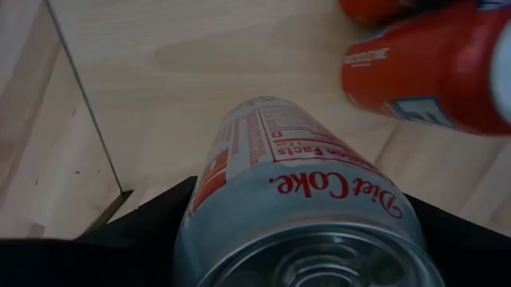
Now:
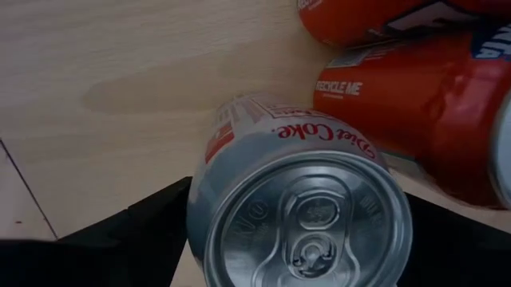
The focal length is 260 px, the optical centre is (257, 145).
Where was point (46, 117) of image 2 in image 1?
[121, 74]
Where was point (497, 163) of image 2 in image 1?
[492, 85]
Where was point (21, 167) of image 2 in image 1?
[97, 115]
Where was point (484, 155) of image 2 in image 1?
[483, 80]
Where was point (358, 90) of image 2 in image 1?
[384, 54]
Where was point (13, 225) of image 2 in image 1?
[73, 175]
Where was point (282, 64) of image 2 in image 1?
[316, 40]
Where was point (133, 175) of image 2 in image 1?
[186, 129]
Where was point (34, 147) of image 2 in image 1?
[109, 100]
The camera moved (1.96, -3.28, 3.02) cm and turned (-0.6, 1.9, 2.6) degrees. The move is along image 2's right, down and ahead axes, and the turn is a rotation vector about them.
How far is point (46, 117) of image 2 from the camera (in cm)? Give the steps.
Match in image 1: (121, 74)
Lens distortion: small
Corrected for the turn = (121, 74) rotated by (0.6, -1.9, -2.6) degrees = (106, 76)
Shift in x = 106 - 46 = 60 px
Pixels from centre = 106 - 257 = -151 px
Depth = (focal length * move right - pixels from centre * move ahead) / shift = (260 * 1.96 - (-151) * 3.02) / 60 = (509.6 - (-456.02)) / 60 = 965.62 / 60 = 16.1 cm
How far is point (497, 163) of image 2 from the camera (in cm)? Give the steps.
Match in image 1: (492, 85)
Lens distortion: small
Corrected for the turn = (492, 85) rotated by (0.6, -1.9, -2.6) degrees = (474, 74)
Shift in y = 74 - 163 = -89 px
Pixels from centre = 74 - 145 = -71 px
Depth = (focal length * move down - pixels from centre * move ahead) / shift = (260 * (-3.28) - (-71) * 3.02) / (-89) = (-852.8 - (-214.42)) / (-89) = -638.38 / (-89) = 7.2 cm
